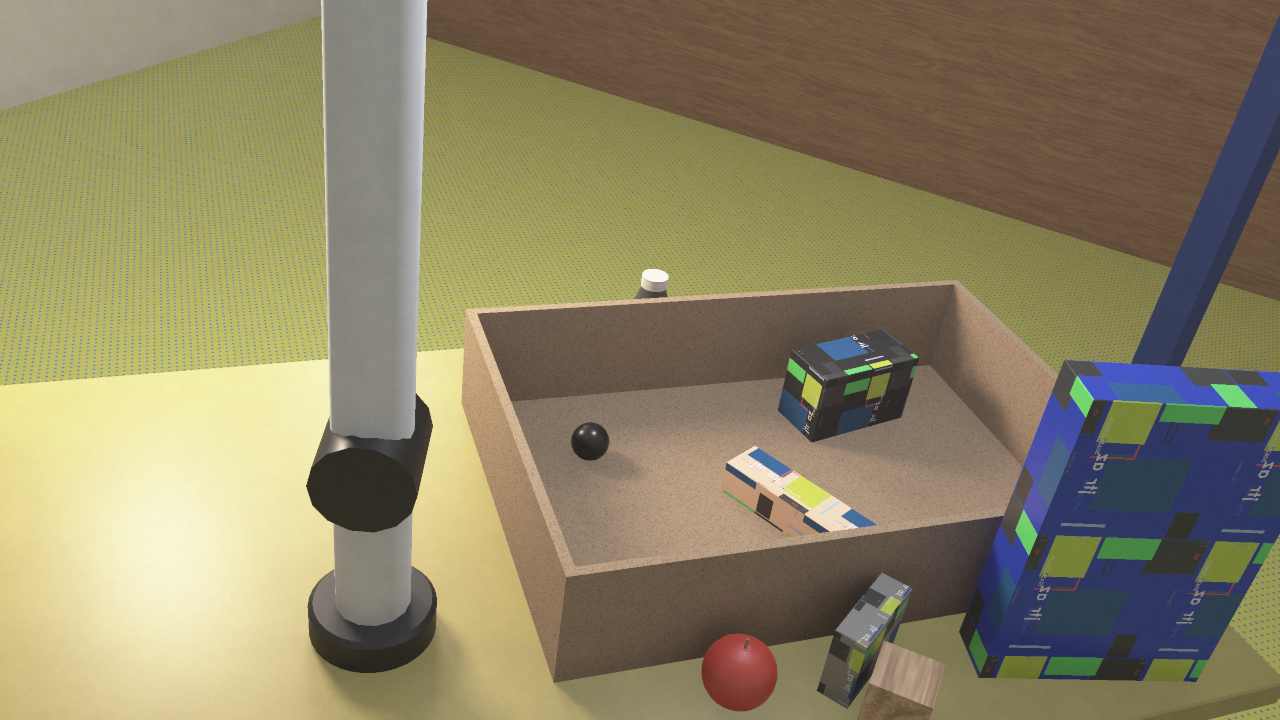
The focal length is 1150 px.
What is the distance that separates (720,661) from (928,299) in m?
0.621

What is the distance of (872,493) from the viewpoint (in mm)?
1210

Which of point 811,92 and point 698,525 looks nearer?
point 698,525

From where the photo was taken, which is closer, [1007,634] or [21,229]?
[1007,634]

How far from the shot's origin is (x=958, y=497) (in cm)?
122.2

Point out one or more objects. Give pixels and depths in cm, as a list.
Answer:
- cube (901, 686): 92.3 cm

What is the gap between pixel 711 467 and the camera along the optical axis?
1.213m

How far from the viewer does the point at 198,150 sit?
382.0 cm

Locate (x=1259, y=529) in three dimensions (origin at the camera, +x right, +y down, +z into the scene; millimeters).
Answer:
(506, 139, 939)

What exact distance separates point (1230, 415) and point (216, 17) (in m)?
4.515

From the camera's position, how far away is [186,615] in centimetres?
96.1

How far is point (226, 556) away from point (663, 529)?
404mm

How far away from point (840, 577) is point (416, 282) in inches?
17.85

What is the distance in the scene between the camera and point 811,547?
0.957 meters

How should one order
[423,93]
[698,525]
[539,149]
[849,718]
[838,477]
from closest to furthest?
[423,93] < [849,718] < [698,525] < [838,477] < [539,149]

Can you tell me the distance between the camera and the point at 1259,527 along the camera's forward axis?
0.937 m

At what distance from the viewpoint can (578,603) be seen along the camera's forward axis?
0.905 meters

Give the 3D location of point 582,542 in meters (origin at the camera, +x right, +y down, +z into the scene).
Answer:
(-0.055, 0.173, 1.091)
